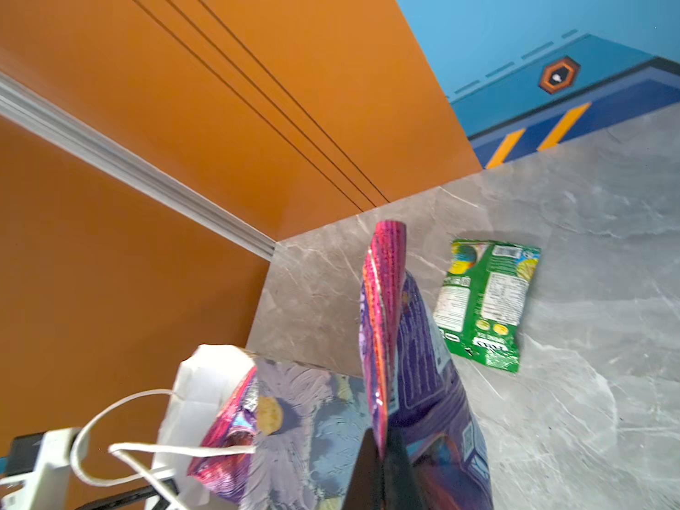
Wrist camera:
What's the green packet's width? Measure in centimeters. A rough figure will do. Answer: 12 centimetres
How far does the green packet lie from the point of view of this shot? Measure in centimeters. A rough figure will do. Answer: 42 centimetres
